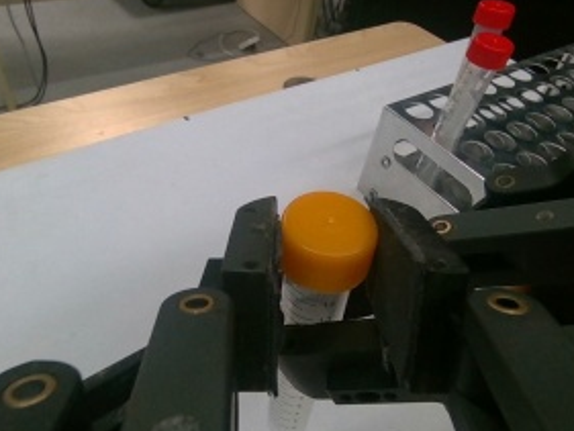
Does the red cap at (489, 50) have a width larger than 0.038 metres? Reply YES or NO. NO
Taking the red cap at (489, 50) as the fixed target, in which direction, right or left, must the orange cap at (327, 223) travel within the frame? right
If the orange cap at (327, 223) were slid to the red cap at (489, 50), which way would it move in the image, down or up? up
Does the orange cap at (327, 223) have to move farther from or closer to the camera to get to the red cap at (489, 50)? farther
